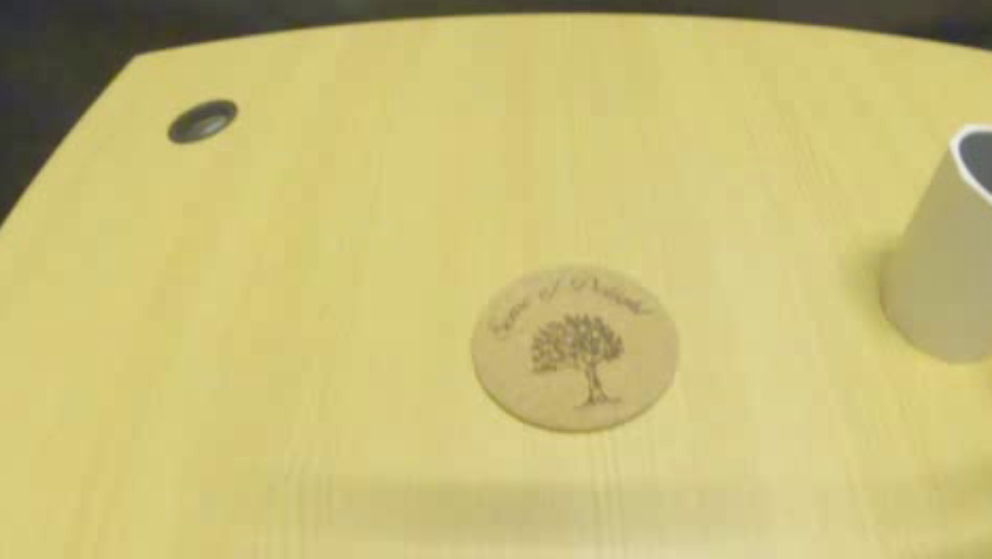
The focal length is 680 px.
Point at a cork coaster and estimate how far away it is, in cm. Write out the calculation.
Position in the image: (578, 332)
Endpoints: (472, 348), (678, 348)
Size in pixels = 678 - 472 = 206 px
Real size ≈ 9.4 cm
Distance = focal length * real size / size in pixels = 680 * 9.4 / 206 = 31.0 cm
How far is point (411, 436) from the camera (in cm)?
27.7
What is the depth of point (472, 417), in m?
0.28
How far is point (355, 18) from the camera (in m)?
0.65
